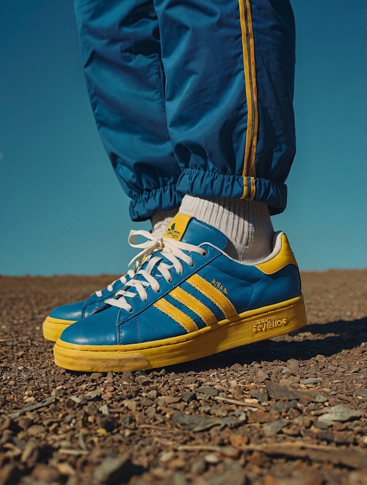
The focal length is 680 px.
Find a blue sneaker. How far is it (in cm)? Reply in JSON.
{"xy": [188, 305], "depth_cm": 75.9}
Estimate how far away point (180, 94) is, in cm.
77.2
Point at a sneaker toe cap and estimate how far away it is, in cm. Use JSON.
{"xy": [93, 330], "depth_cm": 74.0}
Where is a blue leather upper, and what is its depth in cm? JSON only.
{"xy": [205, 267], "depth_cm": 77.2}
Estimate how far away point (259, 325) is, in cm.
79.0
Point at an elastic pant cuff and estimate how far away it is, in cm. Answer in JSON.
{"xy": [233, 188], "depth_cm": 75.7}
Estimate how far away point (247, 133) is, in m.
0.745
